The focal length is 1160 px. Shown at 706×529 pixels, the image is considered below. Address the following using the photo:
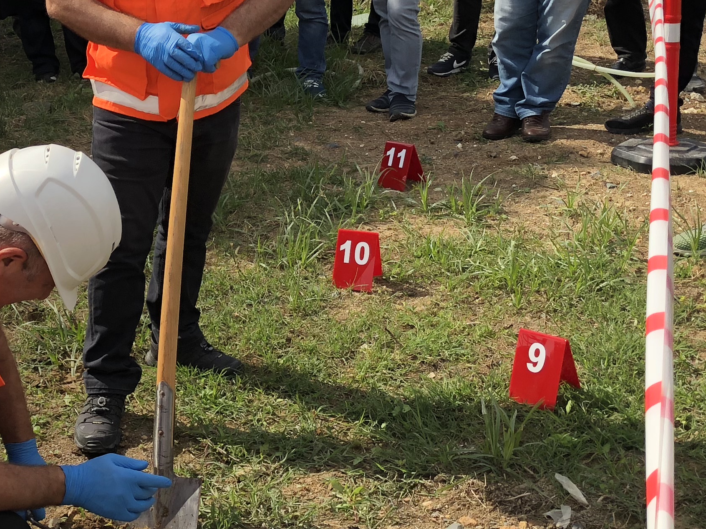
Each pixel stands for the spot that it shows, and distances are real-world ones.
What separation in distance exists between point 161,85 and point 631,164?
138 inches

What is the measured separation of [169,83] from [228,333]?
1.23 metres

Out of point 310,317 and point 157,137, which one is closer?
point 157,137

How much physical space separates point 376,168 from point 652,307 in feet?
10.6

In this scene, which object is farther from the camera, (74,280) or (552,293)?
(552,293)

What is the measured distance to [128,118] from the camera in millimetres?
3474

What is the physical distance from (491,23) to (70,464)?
6.69m

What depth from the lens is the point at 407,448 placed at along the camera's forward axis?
3749 millimetres

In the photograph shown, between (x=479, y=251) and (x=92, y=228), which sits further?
(x=479, y=251)

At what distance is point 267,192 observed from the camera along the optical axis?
5.71m

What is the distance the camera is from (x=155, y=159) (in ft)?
11.6

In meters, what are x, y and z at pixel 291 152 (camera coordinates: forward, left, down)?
(6.40, 0.34, -0.62)

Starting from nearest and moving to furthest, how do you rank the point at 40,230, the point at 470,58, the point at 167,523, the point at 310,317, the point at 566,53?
the point at 40,230
the point at 167,523
the point at 310,317
the point at 566,53
the point at 470,58

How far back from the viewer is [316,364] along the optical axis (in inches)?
164

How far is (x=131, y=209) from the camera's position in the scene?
11.6 feet

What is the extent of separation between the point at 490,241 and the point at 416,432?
1.52 metres

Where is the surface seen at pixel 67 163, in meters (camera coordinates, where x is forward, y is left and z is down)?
(2.42, 0.61, -0.22)

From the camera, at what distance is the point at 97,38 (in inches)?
131

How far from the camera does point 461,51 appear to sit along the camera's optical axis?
26.6ft

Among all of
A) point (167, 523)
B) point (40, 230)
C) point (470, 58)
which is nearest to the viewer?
point (40, 230)

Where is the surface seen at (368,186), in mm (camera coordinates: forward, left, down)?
(5491, -66, -373)

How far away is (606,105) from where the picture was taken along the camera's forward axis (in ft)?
24.2

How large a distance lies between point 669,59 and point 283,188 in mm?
1878
